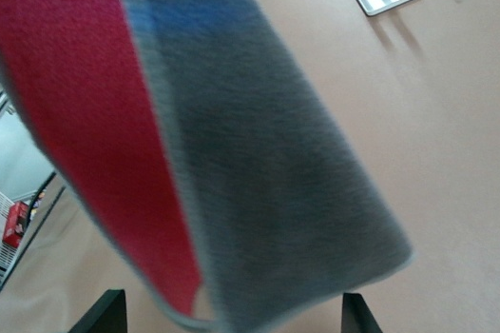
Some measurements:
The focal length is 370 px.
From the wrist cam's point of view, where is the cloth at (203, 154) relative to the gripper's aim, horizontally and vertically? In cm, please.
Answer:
0.8 centimeters left / 6.8 centimeters up.
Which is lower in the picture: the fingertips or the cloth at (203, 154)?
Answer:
The fingertips.
